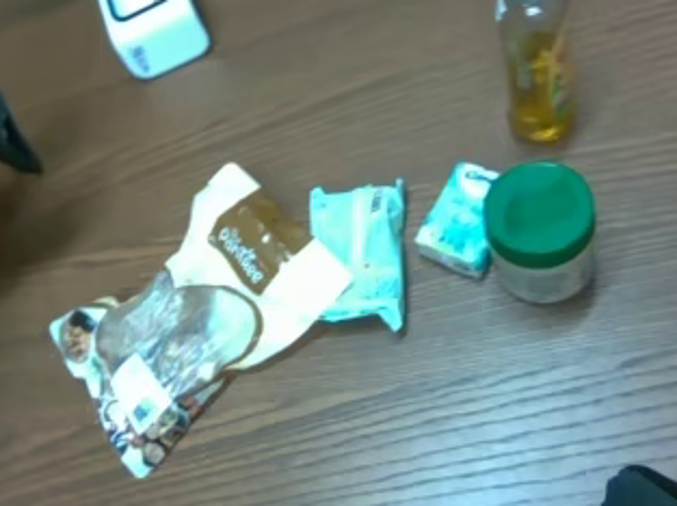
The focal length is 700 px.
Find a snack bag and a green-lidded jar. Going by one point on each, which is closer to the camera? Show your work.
Snack bag: at (254, 277), depth: about 53.5 cm
Green-lidded jar: at (541, 208), depth: about 42.8 cm
Depths: 42.8 < 53.5
Closer: green-lidded jar
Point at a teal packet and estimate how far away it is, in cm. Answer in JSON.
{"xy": [357, 215], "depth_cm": 54.7}
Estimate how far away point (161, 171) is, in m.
0.674
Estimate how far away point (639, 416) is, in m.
0.430
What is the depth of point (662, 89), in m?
0.522
